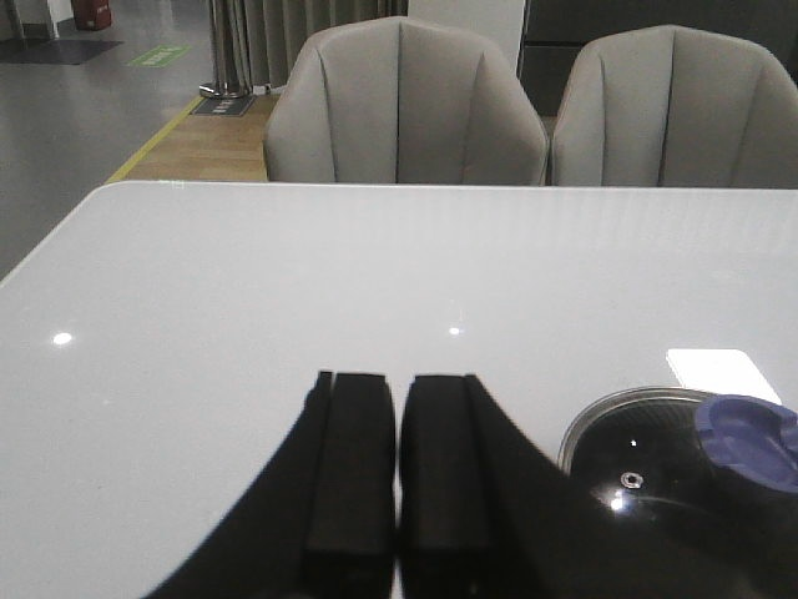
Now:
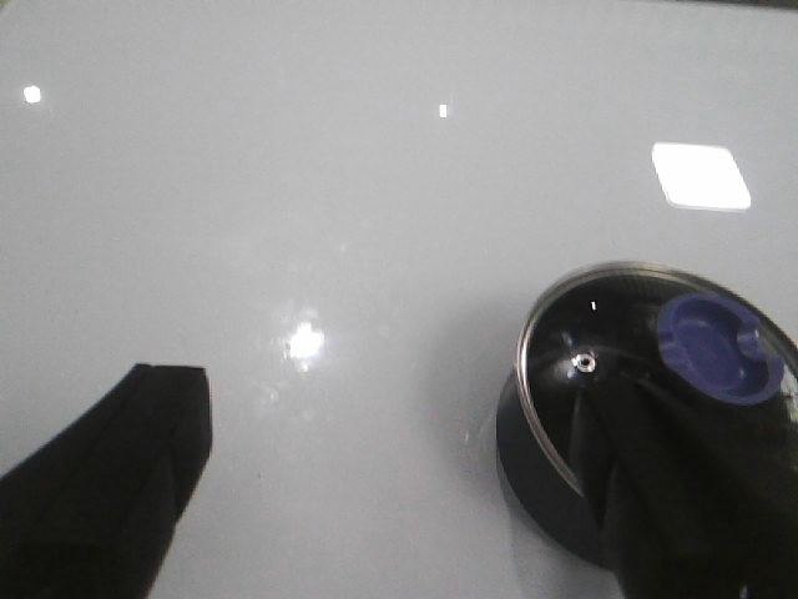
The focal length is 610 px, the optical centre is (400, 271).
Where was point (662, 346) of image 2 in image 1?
[705, 442]
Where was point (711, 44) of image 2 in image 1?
[691, 226]
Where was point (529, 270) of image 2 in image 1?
[556, 423]
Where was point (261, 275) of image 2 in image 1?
hidden
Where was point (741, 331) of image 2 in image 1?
[783, 426]
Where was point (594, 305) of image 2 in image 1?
[631, 442]
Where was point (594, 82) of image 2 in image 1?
[589, 260]
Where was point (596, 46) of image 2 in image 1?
[586, 233]
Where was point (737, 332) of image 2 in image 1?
[779, 428]
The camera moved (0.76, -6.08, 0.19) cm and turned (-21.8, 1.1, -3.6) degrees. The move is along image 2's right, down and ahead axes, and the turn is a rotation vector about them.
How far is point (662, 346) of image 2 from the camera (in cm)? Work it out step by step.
Same point in image 1: (705, 442)
Lens distortion: small
With the camera's turn undone = (705, 442) rotated by (21.8, -1.1, 3.6) degrees = (676, 223)
Shift in y = 223 - 346 = -123 px
Pixels from centre = 223 - 271 = -48 px
Depth = (focal length * move down - pixels from centre * move ahead) / shift = (610 * (-6.08) - (-48) * 0.19) / (-123) = (-3708.8 - (-9.12)) / (-123) = -3699.68 / (-123) = 30.1 cm
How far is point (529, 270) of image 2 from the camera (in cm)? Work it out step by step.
Same point in image 1: (556, 423)
Lens distortion: small
With the camera's turn undone = (556, 423) rotated by (21.8, -1.1, 3.6) degrees = (538, 196)
Shift in y = 196 - 270 = -74 px
Pixels from centre = 196 - 271 = -75 px
Depth = (focal length * move down - pixels from centre * move ahead) / shift = (610 * (-6.08) - (-75) * 0.19) / (-74) = (-3708.8 - (-14.25)) / (-74) = -3694.55 / (-74) = 49.9 cm
